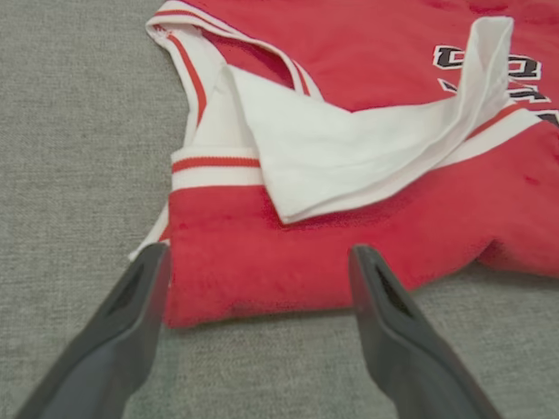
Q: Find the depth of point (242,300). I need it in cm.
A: 12.7 centimetres
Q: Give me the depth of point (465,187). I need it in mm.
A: 169 millimetres
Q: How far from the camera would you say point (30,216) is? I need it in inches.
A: 5.4 inches
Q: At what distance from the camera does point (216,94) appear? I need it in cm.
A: 17.8 centimetres
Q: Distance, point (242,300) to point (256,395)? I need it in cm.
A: 2.7 centimetres
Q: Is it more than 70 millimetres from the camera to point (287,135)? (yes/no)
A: Yes
